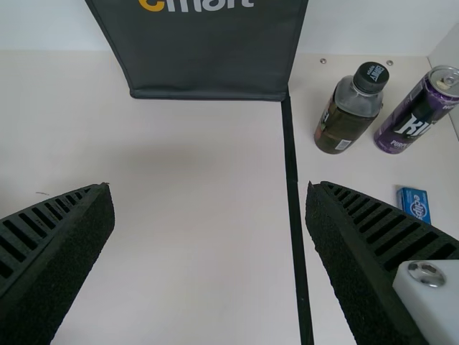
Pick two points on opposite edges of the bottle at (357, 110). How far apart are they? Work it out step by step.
Real size ≈ 6.6 cm
Edges: (331, 97), (374, 119)
Size in the image = √((374 − 331)² + (119 − 97)²) = 48 px
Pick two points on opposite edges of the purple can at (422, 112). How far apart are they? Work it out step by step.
Real size ≈ 5.4 cm
Edges: (406, 96), (433, 123)
Size in the image = √((433 − 406)² + (123 − 96)²) = 38 px
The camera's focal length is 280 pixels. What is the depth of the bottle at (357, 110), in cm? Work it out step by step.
Depth = focal length × real size ÷ size in the image = 280 × 6.6 ÷ 48 = 38.5 cm
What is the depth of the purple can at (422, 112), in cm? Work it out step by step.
Depth = focal length × real size ÷ size in the image = 280 × 5.4 ÷ 38 = 39.8 cm
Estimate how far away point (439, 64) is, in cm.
56.6
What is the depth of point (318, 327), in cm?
38.3
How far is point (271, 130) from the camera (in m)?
0.515
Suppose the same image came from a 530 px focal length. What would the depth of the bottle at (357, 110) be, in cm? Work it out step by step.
Depth = focal length × real size ÷ size in the image = 530 × 6.6 ÷ 48 = 72.9 cm
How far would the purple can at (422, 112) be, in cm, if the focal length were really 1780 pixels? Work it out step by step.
Depth = focal length × real size ÷ size in the image = 1780 × 5.4 ÷ 38 = 252.9 cm
